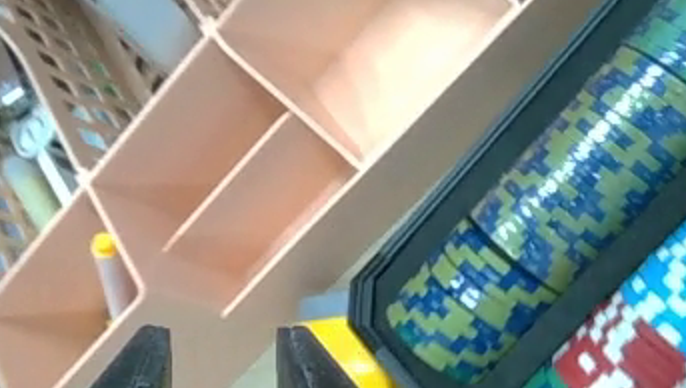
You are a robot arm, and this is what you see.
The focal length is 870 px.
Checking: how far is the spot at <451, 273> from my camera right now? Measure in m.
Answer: 0.270 m or so.
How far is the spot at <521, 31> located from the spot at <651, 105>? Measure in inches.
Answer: roughly 3.0 in
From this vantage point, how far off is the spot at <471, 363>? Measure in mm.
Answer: Roughly 268 mm.
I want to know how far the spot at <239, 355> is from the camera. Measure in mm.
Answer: Its depth is about 372 mm.
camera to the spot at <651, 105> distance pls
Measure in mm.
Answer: Somewhere near 254 mm.
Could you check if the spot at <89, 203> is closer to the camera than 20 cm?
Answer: no
